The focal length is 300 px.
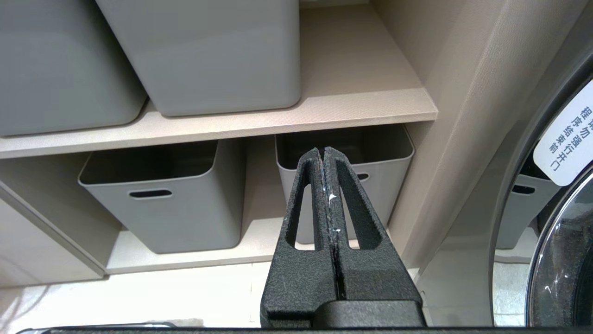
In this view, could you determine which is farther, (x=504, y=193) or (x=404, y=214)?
(x=404, y=214)

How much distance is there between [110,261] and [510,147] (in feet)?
2.828

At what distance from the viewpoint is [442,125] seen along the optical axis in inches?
17.69

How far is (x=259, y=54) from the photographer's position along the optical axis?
0.394 m

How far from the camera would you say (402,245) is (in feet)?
2.248

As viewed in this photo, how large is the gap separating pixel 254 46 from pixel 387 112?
21.9cm

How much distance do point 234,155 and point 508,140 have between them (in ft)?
1.903

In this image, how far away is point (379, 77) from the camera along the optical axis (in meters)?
0.523

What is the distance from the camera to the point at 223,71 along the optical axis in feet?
1.350

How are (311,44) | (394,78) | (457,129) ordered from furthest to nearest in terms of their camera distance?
(311,44) > (394,78) > (457,129)

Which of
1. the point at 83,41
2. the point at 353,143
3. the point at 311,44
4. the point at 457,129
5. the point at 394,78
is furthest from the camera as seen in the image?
the point at 353,143

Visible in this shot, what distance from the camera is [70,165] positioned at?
64.1cm

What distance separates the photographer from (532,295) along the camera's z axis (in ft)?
0.955

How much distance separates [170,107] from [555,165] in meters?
0.465

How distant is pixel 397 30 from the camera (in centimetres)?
58.8

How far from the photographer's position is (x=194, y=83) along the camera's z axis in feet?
1.393

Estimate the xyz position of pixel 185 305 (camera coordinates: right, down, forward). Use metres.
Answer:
(-0.264, 0.324, 0.713)

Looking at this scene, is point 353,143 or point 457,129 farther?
point 353,143

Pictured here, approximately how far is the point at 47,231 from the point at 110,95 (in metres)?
0.356

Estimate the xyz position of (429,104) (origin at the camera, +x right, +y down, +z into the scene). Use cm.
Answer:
(20.6, -10.0, 46.5)

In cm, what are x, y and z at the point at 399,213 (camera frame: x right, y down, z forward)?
(22.9, 9.8, 66.7)

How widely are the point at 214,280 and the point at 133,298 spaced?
0.198 metres

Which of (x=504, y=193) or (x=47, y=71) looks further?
(x=47, y=71)
